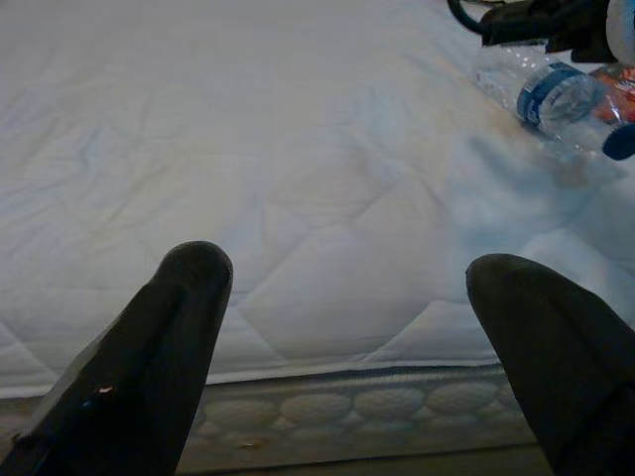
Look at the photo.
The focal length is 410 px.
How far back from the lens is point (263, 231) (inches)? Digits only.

11.9

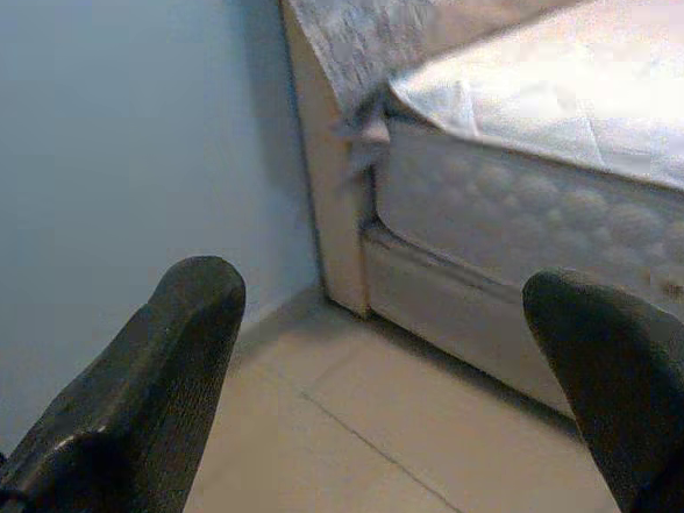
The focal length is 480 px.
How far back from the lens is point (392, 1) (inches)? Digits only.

29.0

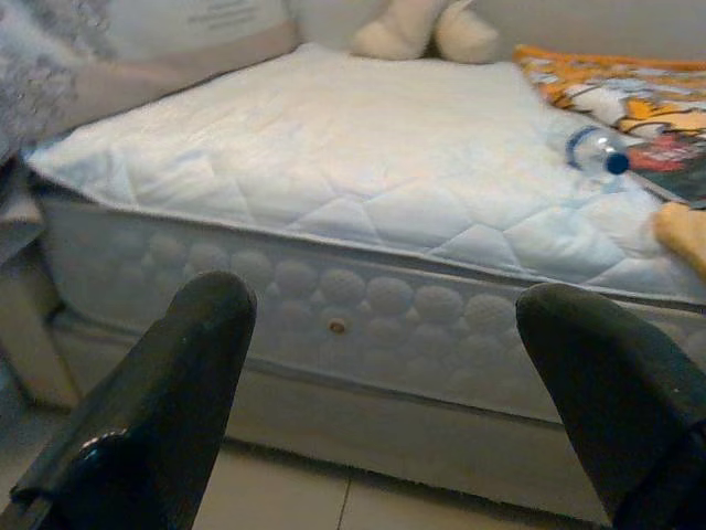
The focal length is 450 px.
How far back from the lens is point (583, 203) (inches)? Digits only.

22.4

